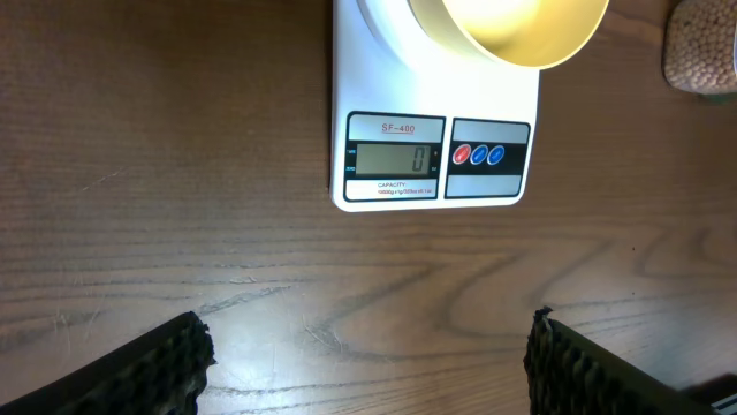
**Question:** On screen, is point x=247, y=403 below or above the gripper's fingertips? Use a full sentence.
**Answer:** In the photo, point x=247, y=403 is below the gripper's fingertips.

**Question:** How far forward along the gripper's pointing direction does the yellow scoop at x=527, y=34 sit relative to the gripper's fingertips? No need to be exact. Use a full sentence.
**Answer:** Along the gripper's pointing direction, the yellow scoop at x=527, y=34 lies ahead of the fingertips by 18cm.

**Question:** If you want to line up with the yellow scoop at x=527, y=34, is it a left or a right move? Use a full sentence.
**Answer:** Measured against the claw, the yellow scoop at x=527, y=34 lies right.

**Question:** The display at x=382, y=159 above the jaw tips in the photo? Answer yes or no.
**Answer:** Yes.

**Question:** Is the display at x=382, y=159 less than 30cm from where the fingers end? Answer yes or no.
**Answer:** yes

